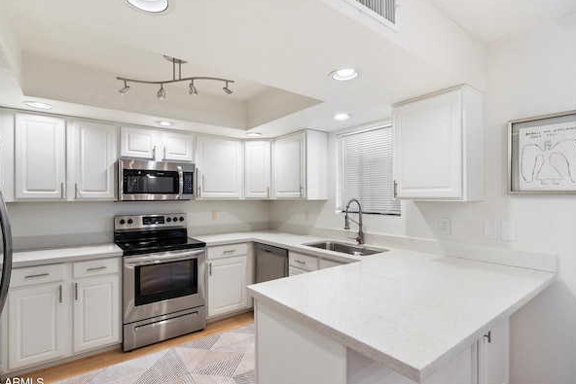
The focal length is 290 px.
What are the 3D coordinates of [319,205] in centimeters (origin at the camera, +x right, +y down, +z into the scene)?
(37, 16, 350)

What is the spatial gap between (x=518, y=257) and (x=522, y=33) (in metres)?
1.43

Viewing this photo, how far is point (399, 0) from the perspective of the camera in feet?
4.61

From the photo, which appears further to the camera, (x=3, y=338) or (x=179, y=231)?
(x=179, y=231)

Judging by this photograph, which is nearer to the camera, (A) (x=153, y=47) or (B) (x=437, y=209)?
(A) (x=153, y=47)

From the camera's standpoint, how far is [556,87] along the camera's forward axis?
178 cm

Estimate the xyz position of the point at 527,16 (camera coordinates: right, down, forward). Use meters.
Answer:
(1.40, -1.02, 1.74)

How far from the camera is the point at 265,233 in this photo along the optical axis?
12.4 feet

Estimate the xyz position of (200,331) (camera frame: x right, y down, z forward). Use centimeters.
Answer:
(-89, 142, 298)

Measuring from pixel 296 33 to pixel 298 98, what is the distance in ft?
4.21

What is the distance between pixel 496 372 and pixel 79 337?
9.97 ft

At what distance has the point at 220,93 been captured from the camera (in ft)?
10.1

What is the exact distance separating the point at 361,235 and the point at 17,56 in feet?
9.73

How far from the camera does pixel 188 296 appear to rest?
2900 mm

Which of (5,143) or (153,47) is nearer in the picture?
(153,47)

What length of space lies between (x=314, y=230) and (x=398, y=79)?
210 cm

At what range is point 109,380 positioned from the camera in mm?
2173

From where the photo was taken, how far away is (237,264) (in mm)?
3295

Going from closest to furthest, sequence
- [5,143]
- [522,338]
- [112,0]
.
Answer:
[112,0]
[522,338]
[5,143]

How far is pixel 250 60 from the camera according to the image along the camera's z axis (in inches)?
61.8

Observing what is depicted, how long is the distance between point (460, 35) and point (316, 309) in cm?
185

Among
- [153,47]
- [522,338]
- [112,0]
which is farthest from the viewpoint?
[522,338]

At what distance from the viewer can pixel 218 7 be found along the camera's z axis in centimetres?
113
